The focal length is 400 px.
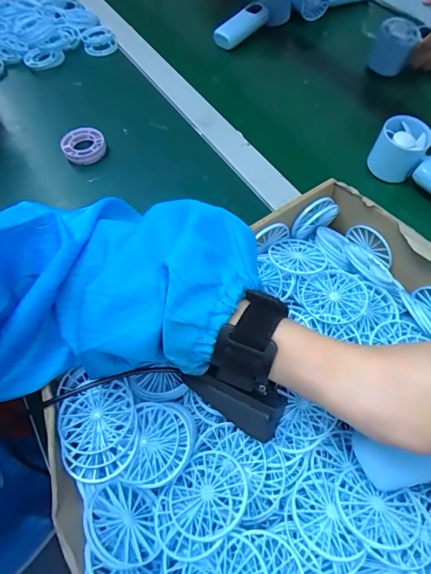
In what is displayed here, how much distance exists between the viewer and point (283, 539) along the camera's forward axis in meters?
0.246

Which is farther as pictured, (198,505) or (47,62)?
(47,62)

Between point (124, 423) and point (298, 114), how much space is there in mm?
501

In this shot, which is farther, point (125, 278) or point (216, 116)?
point (216, 116)

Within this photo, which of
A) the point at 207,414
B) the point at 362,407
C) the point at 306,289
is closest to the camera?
the point at 362,407

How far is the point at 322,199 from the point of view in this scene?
0.356 meters

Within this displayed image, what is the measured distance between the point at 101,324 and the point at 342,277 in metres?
0.202

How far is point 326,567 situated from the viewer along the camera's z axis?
0.240 metres

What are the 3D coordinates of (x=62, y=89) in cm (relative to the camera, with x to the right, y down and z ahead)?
(-22.3, -28.8, 57.7)

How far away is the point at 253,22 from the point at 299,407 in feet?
2.004

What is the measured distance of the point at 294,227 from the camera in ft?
1.190

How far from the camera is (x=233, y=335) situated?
0.233 metres

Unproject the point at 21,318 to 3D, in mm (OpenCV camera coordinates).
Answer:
(-121, 19, 257)

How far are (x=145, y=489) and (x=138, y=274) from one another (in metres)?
0.146

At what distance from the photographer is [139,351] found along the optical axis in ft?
0.805

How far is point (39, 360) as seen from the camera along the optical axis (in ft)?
0.930

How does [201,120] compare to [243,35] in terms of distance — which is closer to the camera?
[201,120]

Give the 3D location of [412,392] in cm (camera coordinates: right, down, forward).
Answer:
(9.9, 5.3, 20.2)

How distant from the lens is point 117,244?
258 mm

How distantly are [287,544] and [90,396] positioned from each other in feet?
0.517

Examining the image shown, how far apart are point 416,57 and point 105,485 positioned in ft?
2.034

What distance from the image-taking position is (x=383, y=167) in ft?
1.513

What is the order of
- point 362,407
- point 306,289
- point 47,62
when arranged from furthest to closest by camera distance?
1. point 47,62
2. point 306,289
3. point 362,407
